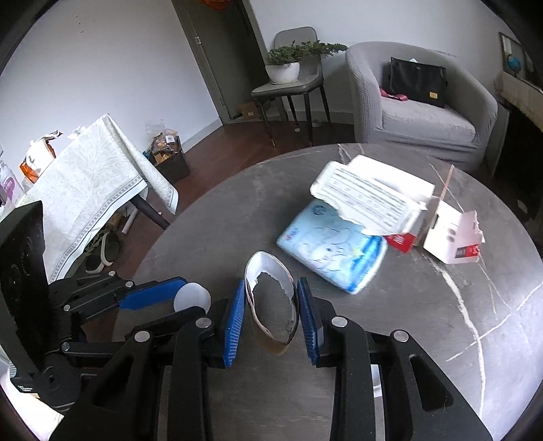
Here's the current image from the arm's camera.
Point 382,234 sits 10.8 centimeters from the camera.
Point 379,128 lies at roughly 68.1 centimeters from the camera.
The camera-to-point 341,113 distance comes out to 133.4 centimeters.
